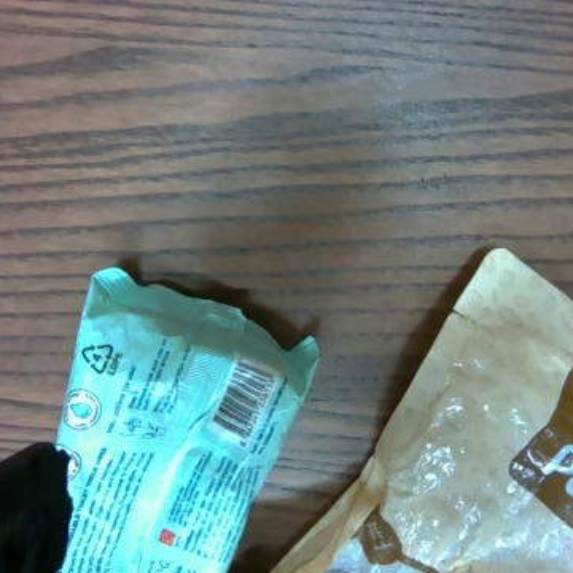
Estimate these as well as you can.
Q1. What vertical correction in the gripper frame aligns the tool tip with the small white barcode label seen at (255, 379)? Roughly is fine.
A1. down: 1 inch

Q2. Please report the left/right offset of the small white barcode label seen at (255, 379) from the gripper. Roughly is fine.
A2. left: 1 inch

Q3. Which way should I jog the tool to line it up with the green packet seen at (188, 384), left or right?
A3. left

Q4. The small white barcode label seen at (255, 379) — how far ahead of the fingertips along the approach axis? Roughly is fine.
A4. 3 inches

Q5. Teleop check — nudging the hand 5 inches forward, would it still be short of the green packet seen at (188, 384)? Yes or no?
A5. no

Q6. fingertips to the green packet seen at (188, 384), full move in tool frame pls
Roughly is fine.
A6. left: 2 inches / down: 1 inch / forward: 3 inches

